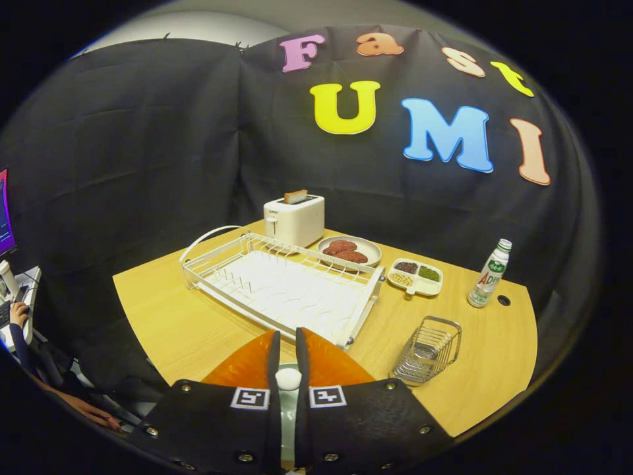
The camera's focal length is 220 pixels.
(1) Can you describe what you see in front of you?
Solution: A table in front of a black curtain with colourful letters holds a white toaster, a dish rack, a plate of food, a divided tray, a wire basket and a bottle.
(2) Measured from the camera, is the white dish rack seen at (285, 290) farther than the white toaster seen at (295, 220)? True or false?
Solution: False.
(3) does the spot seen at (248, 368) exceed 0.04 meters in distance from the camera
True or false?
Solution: True.
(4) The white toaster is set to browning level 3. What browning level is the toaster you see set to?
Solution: The toaster is set to browning level 3.
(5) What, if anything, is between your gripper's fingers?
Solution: Something pale with a rounded white end
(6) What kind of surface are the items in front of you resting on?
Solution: They are on a light wood-coloured table.
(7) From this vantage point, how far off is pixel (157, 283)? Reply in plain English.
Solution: The depth is 0.457 meters.
